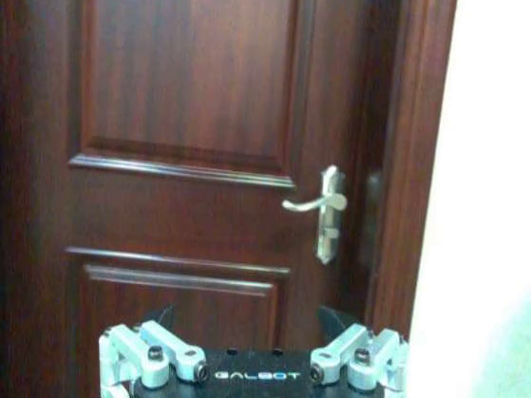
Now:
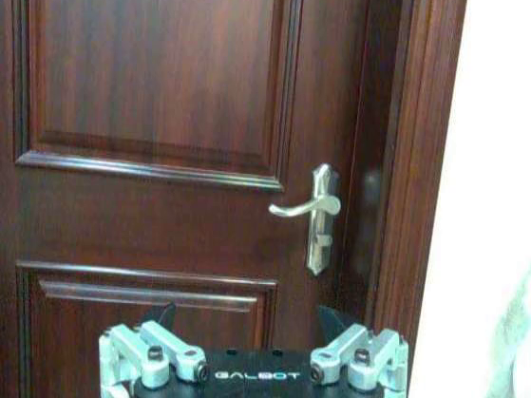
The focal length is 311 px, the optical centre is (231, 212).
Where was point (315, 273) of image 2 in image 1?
[325, 262]
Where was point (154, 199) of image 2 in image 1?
[183, 196]
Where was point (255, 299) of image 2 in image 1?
[270, 285]
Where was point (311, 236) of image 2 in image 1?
[320, 230]
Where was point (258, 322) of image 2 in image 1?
[273, 306]
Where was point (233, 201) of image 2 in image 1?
[251, 198]
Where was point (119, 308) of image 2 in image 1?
[152, 290]
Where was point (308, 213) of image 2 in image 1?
[317, 208]
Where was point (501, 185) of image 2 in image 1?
[491, 185]
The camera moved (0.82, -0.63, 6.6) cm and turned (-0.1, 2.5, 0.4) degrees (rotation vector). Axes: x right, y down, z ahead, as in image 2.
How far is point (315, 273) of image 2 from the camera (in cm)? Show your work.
Same point in image 1: (325, 262)
Lens distortion: small, but non-square pixels can throw off triangulation
Depth by eye ≈ 47.0 cm
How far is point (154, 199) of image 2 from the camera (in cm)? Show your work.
Same point in image 1: (183, 196)
Lens distortion: small
Without the rotation = (183, 196) rotated by (0.1, -2.5, -0.4) degrees = (169, 196)
Shift in x = 169 − 154 = 15 px
Pixels from centre = 169 − 231 = -62 px
Depth = (focal length × move right − pixels from centre × move ahead) / shift = (311 × 0.82 − (-62) × 6.6) / 15 = (255.02 − (-409.2)) / 15 = 664.22 / 15 = 44.3 cm
